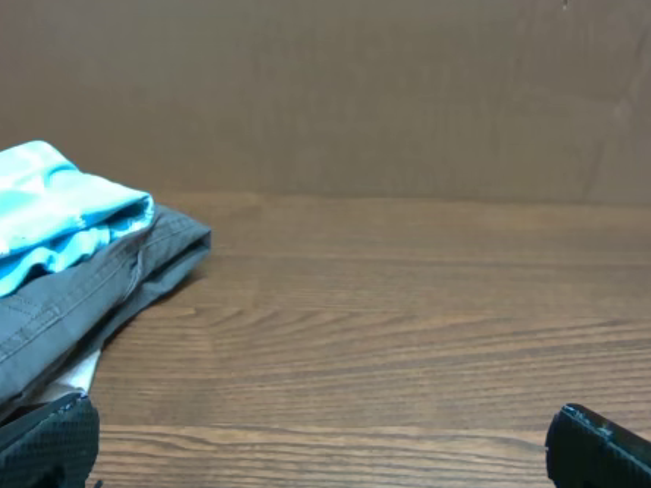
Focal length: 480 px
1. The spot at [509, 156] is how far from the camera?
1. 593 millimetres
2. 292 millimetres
1
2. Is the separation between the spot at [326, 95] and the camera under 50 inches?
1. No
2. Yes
2
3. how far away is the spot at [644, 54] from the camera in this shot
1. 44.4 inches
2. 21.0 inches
2
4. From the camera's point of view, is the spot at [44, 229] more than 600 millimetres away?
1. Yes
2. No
2
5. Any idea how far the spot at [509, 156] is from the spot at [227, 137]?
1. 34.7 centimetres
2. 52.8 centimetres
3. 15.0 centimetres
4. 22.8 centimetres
1
